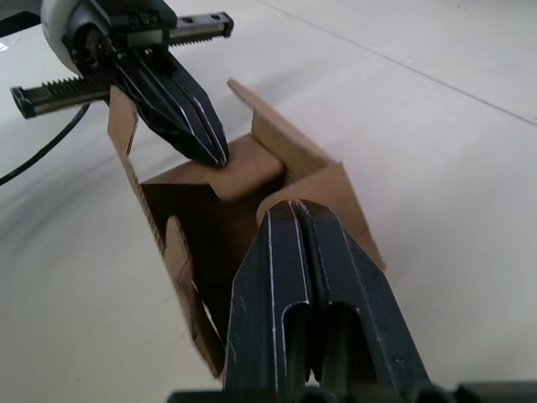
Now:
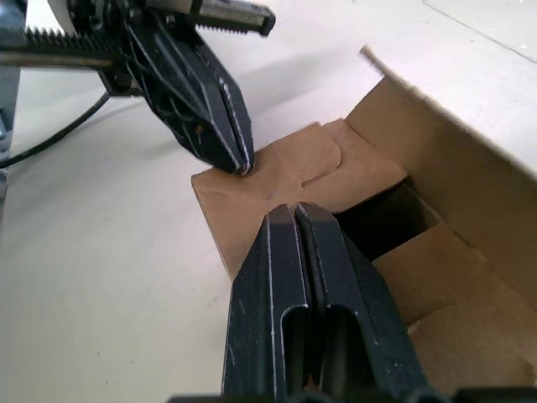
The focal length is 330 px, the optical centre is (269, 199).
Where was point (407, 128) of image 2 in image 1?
[283, 141]
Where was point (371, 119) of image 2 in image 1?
[263, 138]
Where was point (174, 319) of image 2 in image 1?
[134, 325]
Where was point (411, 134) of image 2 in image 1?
[286, 145]
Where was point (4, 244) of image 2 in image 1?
out of view
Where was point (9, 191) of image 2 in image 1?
out of view
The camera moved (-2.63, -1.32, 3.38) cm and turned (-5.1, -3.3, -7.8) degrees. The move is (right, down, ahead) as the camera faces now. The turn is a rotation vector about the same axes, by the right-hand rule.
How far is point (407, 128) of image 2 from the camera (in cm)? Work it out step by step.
Same point in image 1: (283, 141)
Lens distortion: small
Corrected for the turn = (283, 141) rotated by (5.1, 3.3, 7.8) degrees = (313, 114)
Disparity in x = 313 - 407 = -94 px
Pixels from centre = 313 - 269 = 44 px
Depth = (focal length * move right - pixels from centre * move ahead) / disparity = (330 * (-2.63) - 44 * 3.38) / (-94) = (-867.9 - 148.72) / (-94) = -1016.62 / (-94) = 10.8 cm
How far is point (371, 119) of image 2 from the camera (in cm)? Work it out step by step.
Same point in image 1: (263, 138)
Lens distortion: small
Corrected for the turn = (263, 138) rotated by (5.1, 3.3, 7.8) degrees = (293, 108)
Disparity in x = 293 - 371 = -78 px
Pixels from centre = 293 - 269 = 24 px
Depth = (focal length * move right - pixels from centre * move ahead) / disparity = (330 * (-2.63) - 24 * 3.38) / (-78) = (-867.9 - 81.12) / (-78) = -949.02 / (-78) = 12.2 cm
